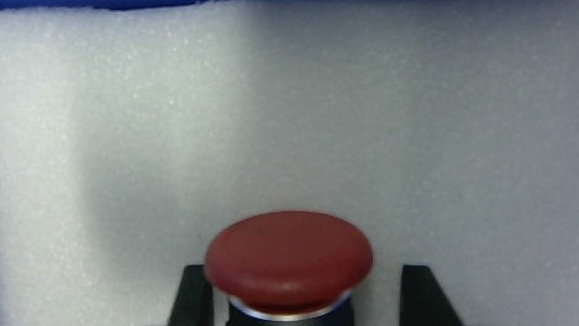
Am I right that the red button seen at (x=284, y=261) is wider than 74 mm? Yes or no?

No.

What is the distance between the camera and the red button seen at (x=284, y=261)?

12.2 cm.

